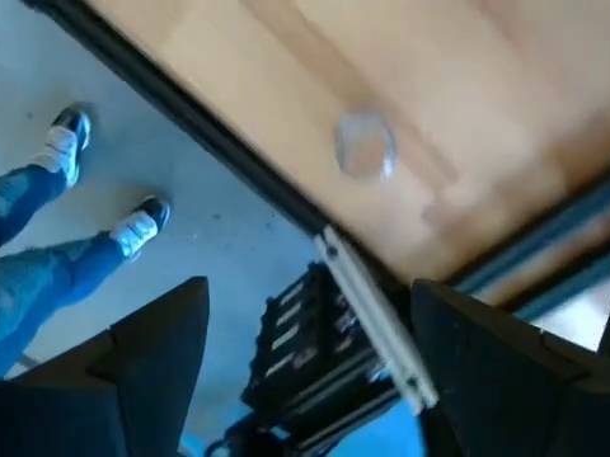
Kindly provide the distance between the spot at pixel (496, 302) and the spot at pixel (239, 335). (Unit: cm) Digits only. 126.6
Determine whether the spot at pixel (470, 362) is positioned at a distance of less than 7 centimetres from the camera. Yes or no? no
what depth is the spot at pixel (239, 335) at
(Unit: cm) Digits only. 151.6
